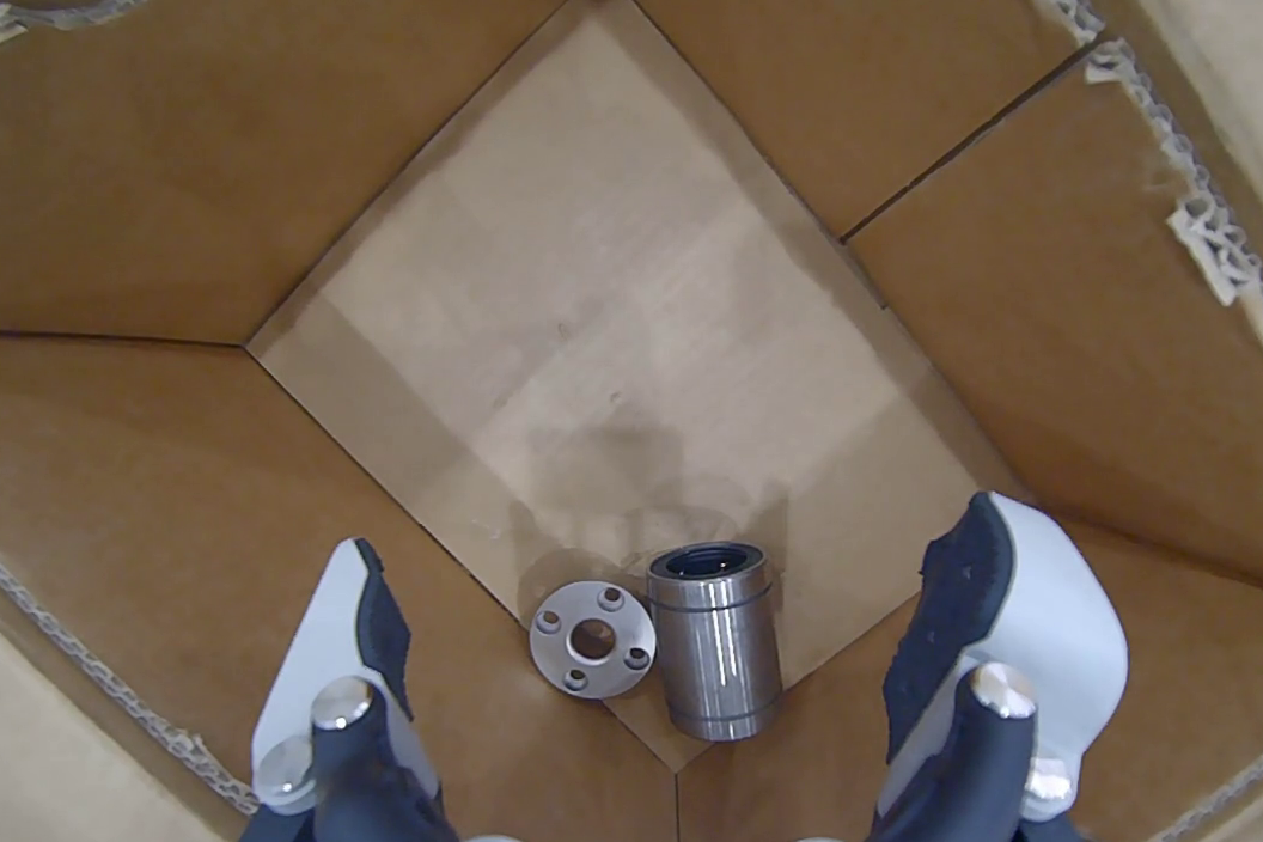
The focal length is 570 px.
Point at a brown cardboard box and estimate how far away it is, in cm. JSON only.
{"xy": [239, 203], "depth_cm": 18.0}
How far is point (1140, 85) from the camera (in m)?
0.089
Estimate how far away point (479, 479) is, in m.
0.258
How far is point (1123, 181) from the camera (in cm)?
10.4
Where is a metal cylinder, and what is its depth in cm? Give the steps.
Pixel: (713, 595)
Edges: (705, 543), (725, 741)
Span in pixels = sqrt((725 - 705)^2 + (741 - 543)^2) = 199 px
Real span: about 8.2 cm
Depth = focal length * real span / span in pixels = 570 * 8.2 / 199 = 23.5 cm
